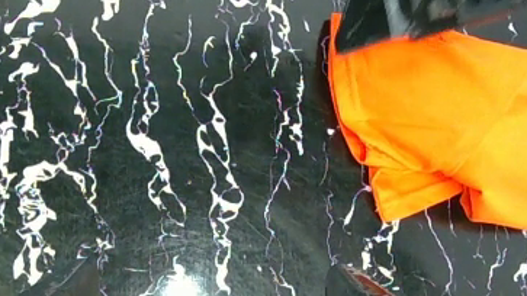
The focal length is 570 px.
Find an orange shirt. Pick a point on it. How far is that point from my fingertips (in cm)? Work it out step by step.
Where the fingertips would meet: pixel (212, 273), depth ≈ 14.9 cm
Orange shirt: pixel (516, 129), depth ≈ 47.1 cm
Ahead = object depth − fingertip depth = 47.1 − 14.9 = 32.2 cm
Right of the fingertips ≈ 25.0 cm
Down from the fingertips ≈ -7.8 cm
Distance = √(ahead² + right² + down²) = √(32.2² + 25.0² + (-7.8)²) = 41.5 cm
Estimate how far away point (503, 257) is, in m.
0.506
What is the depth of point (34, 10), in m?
0.427
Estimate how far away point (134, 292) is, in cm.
41.2
